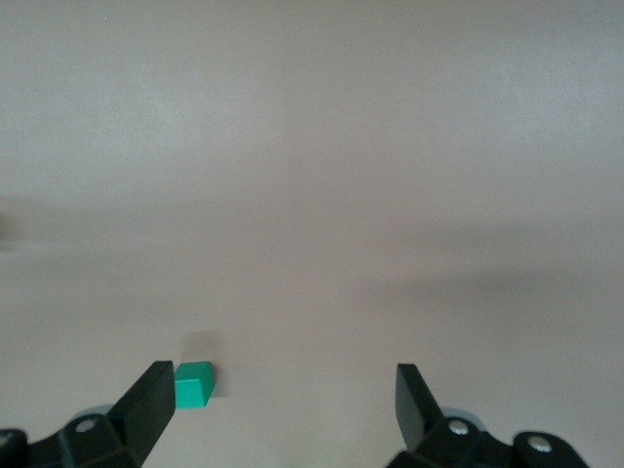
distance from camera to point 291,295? Approx. 57.4 centimetres
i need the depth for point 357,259 Approx. 56.0 centimetres
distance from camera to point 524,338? Approx. 58.3 centimetres
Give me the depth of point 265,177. Approx. 53.5 centimetres
